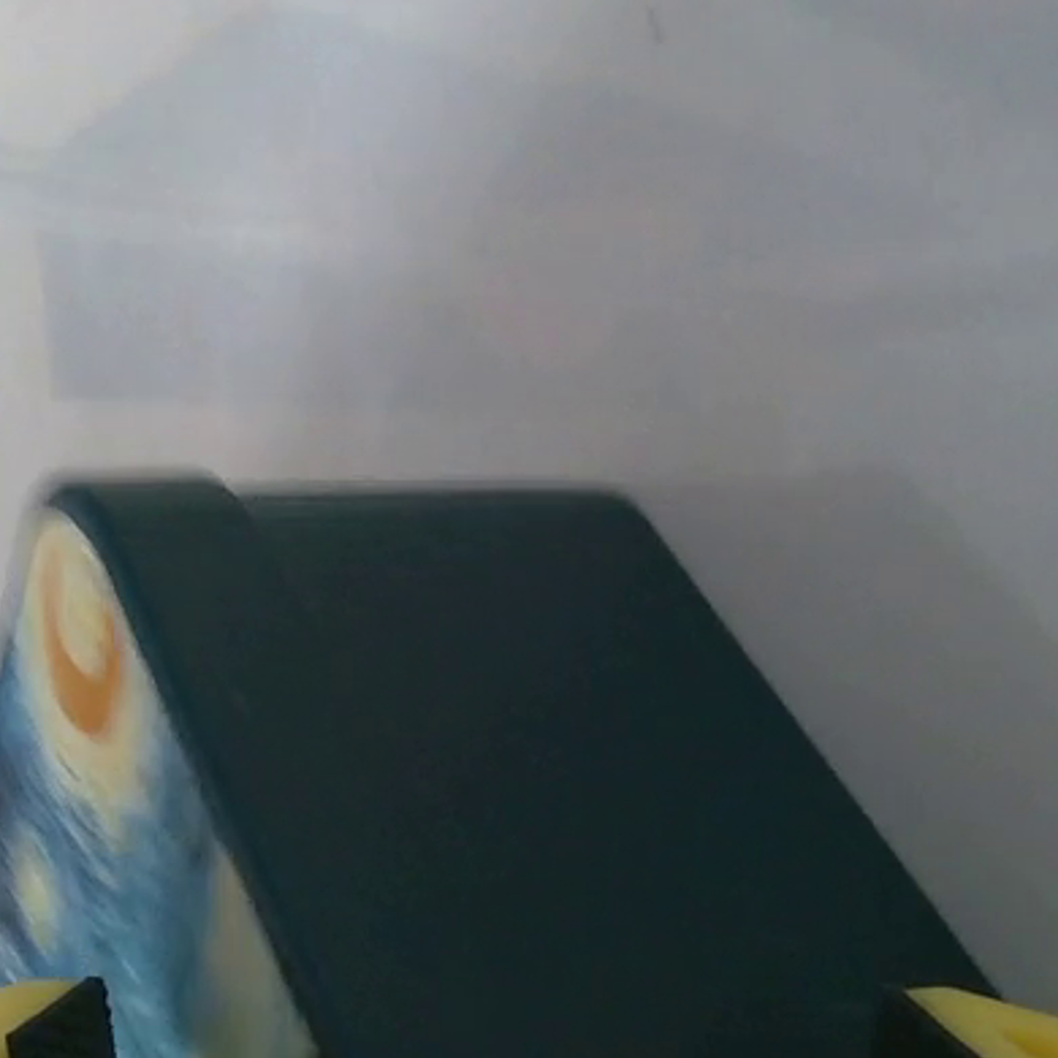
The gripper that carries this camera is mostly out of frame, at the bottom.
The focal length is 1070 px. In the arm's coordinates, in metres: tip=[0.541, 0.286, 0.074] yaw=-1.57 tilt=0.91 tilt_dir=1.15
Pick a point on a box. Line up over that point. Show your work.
Box: at (538, 869)
Where the gripper would land: (492, 1032)
Gap right in the image ≈ -0.001 m
Gap up in the image ≈ 0.014 m
Image right, in the arm's axes = (cos(yaw), sin(yaw)) = (cos(-1.57), sin(-1.57)) = (0.001, -1.000)
Image up, in the arm's axes = (-sin(yaw), cos(yaw)) = (1.000, 0.001)
Move = gap right * image right + gap up * image up = -0.001 * (0.001, -1.000) + 0.014 * (1.000, 0.001) = (0.014, 0.001) m
Target = tip + move = (0.541, 0.286) + (0.014, 0.001) = (0.555, 0.287) m
Length of the move = sqrt(0.014^2 + 0.001^2) = 0.014 m
Lined up before moving (within 0.02 m)? 0.014 < 0.02, so yes
